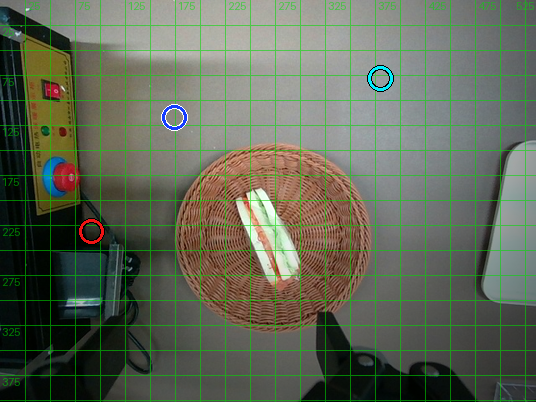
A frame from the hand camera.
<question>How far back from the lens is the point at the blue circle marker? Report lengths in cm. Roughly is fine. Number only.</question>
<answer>51</answer>
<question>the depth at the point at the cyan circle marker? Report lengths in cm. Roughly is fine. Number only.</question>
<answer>49</answer>
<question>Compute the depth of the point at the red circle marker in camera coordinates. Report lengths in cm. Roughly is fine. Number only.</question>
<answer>55</answer>
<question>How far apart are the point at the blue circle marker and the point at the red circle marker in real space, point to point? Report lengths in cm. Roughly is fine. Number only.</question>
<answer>24</answer>
